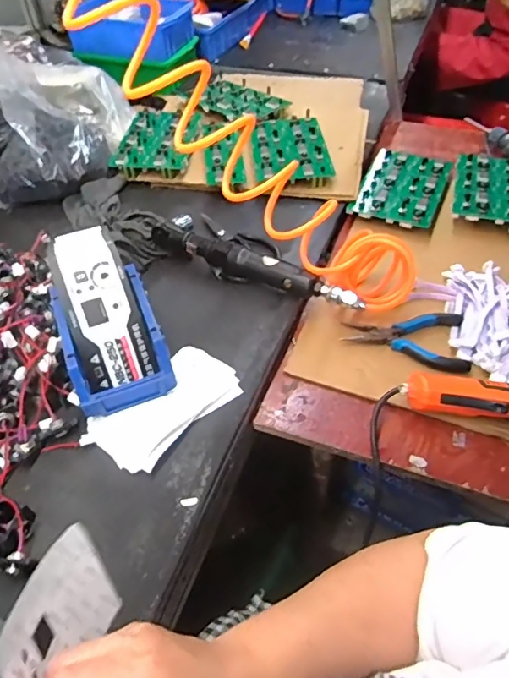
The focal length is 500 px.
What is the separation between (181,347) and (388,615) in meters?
0.37

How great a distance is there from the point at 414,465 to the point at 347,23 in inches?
55.17

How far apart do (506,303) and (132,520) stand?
1.720 ft

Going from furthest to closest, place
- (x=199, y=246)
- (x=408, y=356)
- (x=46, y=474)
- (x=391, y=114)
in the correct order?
(x=391, y=114) → (x=199, y=246) → (x=408, y=356) → (x=46, y=474)

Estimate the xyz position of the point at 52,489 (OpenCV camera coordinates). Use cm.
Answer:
(-19.6, 14.6, 48.4)

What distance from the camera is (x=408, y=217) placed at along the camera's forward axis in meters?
0.78

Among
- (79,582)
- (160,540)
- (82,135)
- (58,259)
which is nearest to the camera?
(79,582)

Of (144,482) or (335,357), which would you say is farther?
(335,357)

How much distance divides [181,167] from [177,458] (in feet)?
1.77

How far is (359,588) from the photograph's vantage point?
33.5cm

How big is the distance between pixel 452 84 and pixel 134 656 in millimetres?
2257

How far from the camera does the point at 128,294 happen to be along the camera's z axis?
0.54 meters

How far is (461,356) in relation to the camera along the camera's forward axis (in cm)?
61.2

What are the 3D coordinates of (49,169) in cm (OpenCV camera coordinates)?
(-32.3, -26.7, 78.4)

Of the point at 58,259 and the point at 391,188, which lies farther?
the point at 391,188

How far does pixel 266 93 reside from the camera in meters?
1.02

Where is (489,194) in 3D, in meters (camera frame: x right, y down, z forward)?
(0.389, -0.238, 0.821)

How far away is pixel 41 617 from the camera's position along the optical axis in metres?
0.28

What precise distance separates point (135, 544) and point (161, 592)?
0.05 meters

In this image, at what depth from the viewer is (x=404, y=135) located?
105.1cm

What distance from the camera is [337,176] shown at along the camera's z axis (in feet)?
2.76

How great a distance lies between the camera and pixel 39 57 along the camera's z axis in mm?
1040

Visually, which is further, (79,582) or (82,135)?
(82,135)
